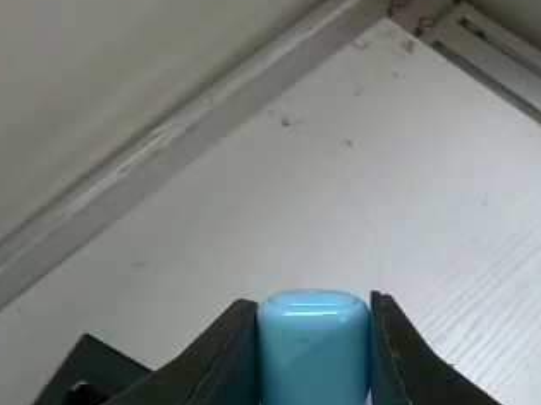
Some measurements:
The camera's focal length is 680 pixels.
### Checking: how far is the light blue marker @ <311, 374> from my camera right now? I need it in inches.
4.9 inches

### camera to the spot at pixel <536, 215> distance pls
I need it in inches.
15.0 inches

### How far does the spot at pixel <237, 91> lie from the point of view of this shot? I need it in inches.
18.6 inches

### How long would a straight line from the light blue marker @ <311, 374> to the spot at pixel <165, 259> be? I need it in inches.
11.5 inches

